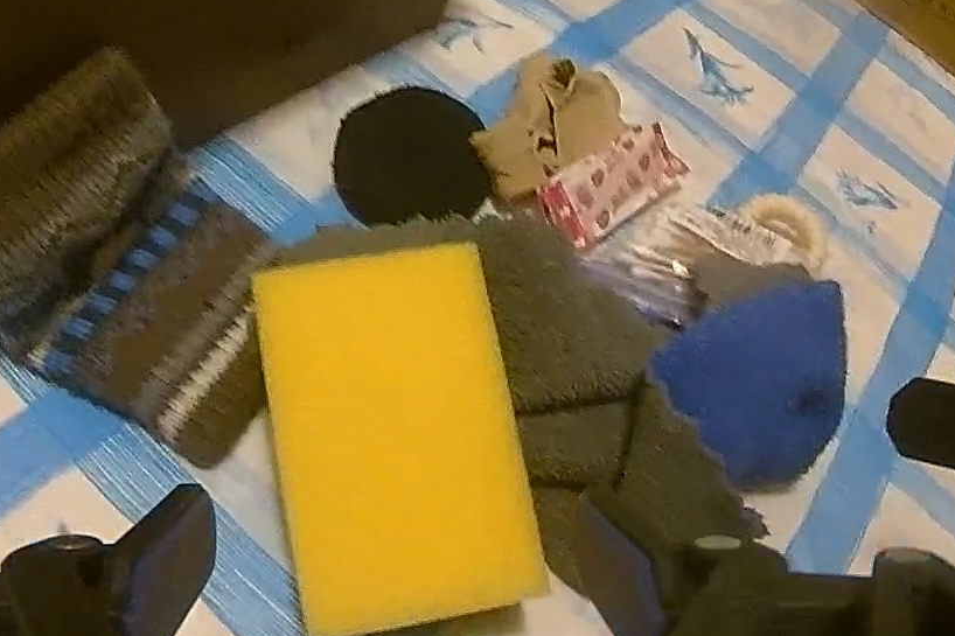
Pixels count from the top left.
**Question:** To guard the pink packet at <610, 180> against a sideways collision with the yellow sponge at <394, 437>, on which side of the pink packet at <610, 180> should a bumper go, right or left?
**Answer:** left

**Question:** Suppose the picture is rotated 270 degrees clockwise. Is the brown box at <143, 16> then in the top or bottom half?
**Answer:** bottom

